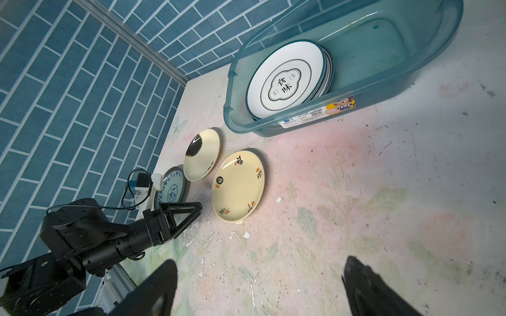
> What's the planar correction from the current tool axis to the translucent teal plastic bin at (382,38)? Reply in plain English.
Aiming the tool tip at the translucent teal plastic bin at (382,38) without moving forward requires 23.3 cm to the right and 13.4 cm up.
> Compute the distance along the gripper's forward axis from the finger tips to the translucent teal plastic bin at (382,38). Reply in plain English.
Ignoring sideways offset, the translucent teal plastic bin at (382,38) is ahead of the fingertips along the gripper's axis by 33.0 cm.
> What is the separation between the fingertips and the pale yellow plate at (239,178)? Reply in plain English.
Distance from the fingertips to the pale yellow plate at (239,178): 32.5 cm.
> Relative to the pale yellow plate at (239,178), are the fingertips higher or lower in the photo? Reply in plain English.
In the photo, the fingertips appear lower than the pale yellow plate at (239,178).
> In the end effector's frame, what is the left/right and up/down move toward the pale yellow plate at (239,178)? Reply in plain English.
To center the pale yellow plate at (239,178) on the tool axis, the gripper moves 3.8 cm to the left and 12.9 cm down.
